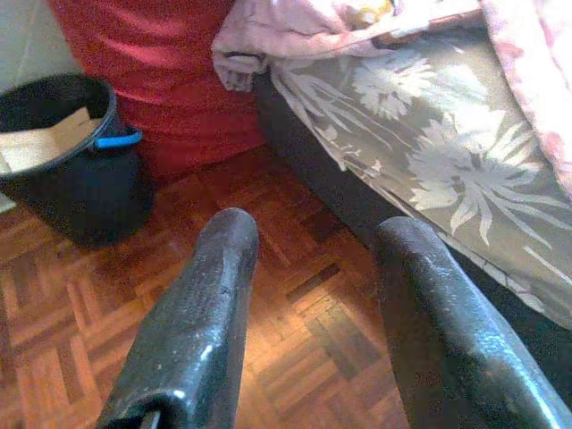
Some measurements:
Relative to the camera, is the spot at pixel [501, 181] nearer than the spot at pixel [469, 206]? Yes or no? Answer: yes
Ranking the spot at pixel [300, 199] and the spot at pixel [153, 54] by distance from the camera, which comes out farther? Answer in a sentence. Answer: Ranking the spot at pixel [300, 199] and the spot at pixel [153, 54] by depth, the farther comes out as the spot at pixel [300, 199].
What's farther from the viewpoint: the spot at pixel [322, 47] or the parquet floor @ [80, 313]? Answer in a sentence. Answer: As for the spot at pixel [322, 47] and the parquet floor @ [80, 313], the farther away is the parquet floor @ [80, 313].
